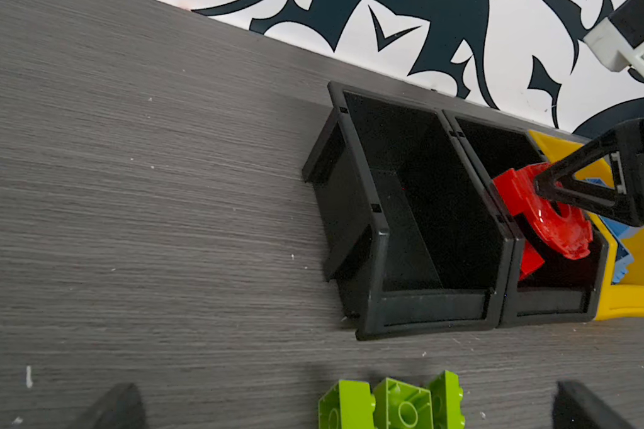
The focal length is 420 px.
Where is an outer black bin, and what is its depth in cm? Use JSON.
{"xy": [418, 233], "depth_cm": 38.6}
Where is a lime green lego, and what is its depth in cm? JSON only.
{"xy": [447, 390], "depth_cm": 26.2}
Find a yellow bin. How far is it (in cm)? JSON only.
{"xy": [640, 296], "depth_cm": 40.0}
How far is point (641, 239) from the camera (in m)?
0.43
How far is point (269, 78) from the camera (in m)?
0.46
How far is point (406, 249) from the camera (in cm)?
36.8
